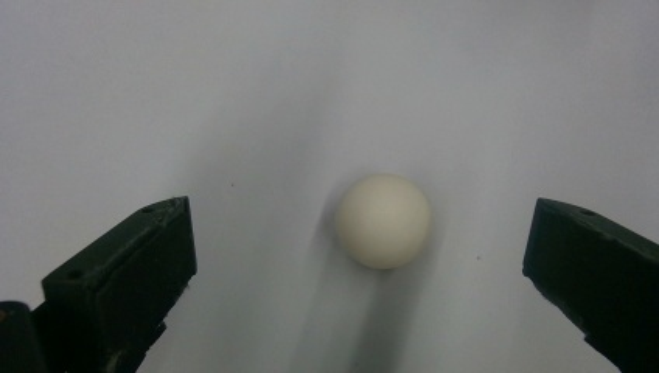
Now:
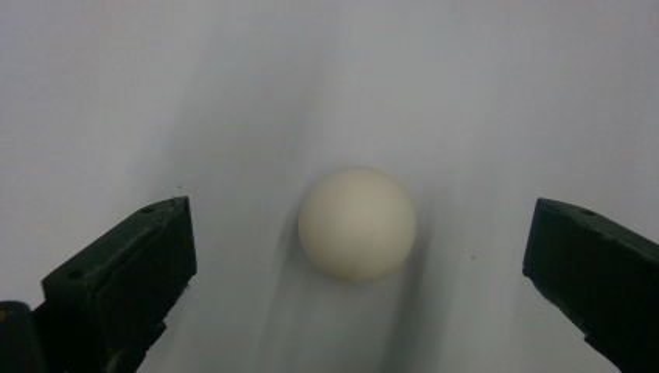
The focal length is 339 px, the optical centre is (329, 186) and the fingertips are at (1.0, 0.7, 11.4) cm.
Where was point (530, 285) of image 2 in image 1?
[530, 284]
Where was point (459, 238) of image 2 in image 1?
[468, 240]
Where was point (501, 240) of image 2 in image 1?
[504, 243]
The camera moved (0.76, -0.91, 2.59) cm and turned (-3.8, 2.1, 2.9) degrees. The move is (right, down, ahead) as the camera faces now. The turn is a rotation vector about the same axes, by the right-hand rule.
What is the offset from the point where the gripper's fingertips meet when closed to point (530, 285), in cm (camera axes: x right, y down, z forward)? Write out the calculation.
Same point in image 1: (530, 284)
Lens distortion: small
Corrected for the turn = (530, 284) rotated by (3.8, -2.1, -2.9) degrees = (515, 249)
Disparity in y = 249 − 285 = -36 px
Pixels from centre = 249 − 186 = 63 px
Depth = (focal length × move down − pixels from centre × move ahead) ÷ disparity = (339 × (-0.91) − 63 × 2.59) ÷ (-36) = (-308.49 − 163.17) ÷ (-36) = -471.66 ÷ (-36) = 13.1 cm
Right of the camera = (x − centre x) × depth ÷ focal length = (530 − 329) × 13.1 ÷ 339 = 7.8 cm
Down from the camera = (y − centre y) × depth ÷ focal length = (285 − 186) × 13.1 ÷ 339 = 3.8 cm
Offset = (right, down, depth) − fingertips = (7.8, 3.8, 13.1) − (1.0, 0.7, 11.4) = (6.8, 3.1, 1.7) cm
Between the fingers? no
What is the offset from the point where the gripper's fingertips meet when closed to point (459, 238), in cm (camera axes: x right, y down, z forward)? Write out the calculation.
Same point in image 1: (468, 240)
Lens distortion: small
Corrected for the turn = (468, 240) rotated by (3.8, -2.1, -2.9) degrees = (455, 210)
Disparity in y = 210 − 238 = -28 px
Pixels from centre = 210 − 186 = 24 px
Depth = (focal length × move down − pixels from centre × move ahead) ÷ disparity = (339 × (-0.91) − 24 × 2.59) ÷ (-28) = (-308.49 − 62.16) ÷ (-28) = -370.65 ÷ (-28) = 13.2 cm
Right of the camera = (x − centre x) × depth ÷ focal length = (459 − 329) × 13.2 ÷ 339 = 5.1 cm
Down from the camera = (y − centre y) × depth ÷ focal length = (238 − 186) × 13.2 ÷ 339 = 2.0 cm
Offset = (right, down, depth) − fingertips = (5.1, 2.0, 13.2) − (1.0, 0.7, 11.4) = (4.1, 1.3, 1.8) cm
Between the fingers? maybe
